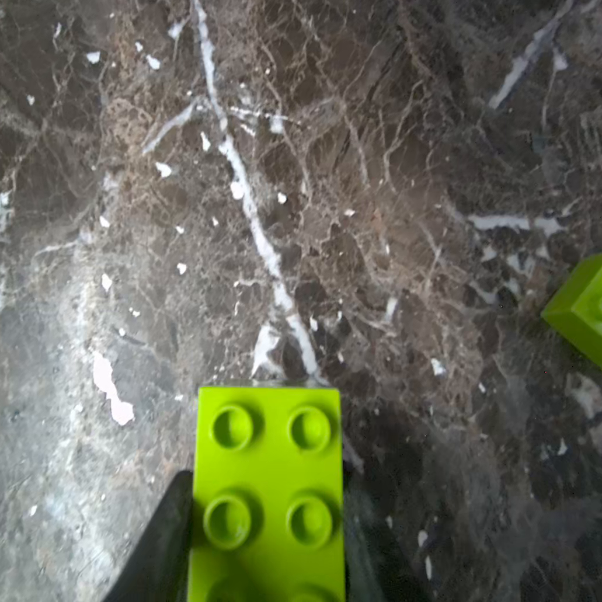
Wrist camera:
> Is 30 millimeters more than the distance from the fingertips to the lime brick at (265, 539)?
yes
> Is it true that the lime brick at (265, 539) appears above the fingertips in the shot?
no
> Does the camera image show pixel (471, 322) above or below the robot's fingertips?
above
